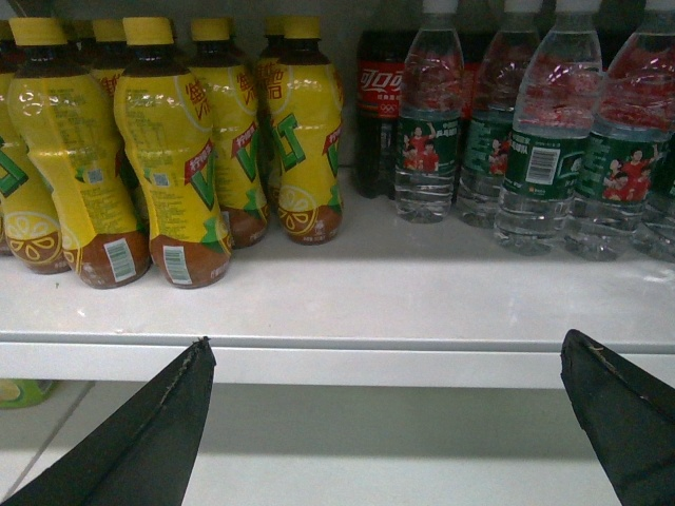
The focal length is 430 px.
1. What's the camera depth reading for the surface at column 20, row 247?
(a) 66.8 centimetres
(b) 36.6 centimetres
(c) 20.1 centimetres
b
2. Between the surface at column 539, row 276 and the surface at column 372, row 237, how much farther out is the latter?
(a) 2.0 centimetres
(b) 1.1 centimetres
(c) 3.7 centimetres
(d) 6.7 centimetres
d
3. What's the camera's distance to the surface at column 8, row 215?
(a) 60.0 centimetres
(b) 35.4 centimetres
b
